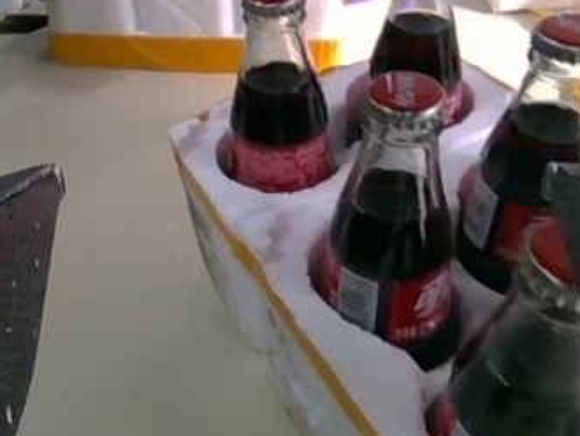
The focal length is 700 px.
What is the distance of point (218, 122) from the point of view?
0.351 m

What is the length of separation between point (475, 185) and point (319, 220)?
0.211ft

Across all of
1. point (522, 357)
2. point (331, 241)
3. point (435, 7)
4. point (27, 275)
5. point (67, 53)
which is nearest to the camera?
point (27, 275)

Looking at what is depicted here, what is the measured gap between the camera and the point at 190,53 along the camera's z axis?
537 millimetres

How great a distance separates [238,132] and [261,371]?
0.122 meters

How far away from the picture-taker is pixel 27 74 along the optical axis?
0.562 meters

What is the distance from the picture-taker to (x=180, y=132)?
0.343 m

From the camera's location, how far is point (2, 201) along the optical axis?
7.9 cm

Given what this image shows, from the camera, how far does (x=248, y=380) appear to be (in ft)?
1.151

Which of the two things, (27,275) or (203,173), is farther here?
(203,173)

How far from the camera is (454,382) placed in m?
0.222

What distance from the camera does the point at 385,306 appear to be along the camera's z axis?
0.844 feet

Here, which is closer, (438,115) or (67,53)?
(438,115)

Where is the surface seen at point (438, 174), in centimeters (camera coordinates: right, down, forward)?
(5.0, -1.5, 24.2)

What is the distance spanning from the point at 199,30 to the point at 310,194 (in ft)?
0.864

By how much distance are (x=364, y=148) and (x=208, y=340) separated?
0.563 feet

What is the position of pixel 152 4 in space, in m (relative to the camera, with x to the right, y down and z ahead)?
(-0.104, -0.163, 0.511)

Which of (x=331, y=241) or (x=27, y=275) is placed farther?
(x=331, y=241)

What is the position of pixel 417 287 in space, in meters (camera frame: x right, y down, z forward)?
(0.044, 0.023, 0.253)

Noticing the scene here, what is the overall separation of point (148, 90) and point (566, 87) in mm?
351

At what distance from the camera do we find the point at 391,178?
0.767ft

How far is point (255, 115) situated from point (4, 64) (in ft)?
1.219

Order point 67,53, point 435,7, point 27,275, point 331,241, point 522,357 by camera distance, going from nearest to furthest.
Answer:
point 27,275
point 522,357
point 331,241
point 435,7
point 67,53
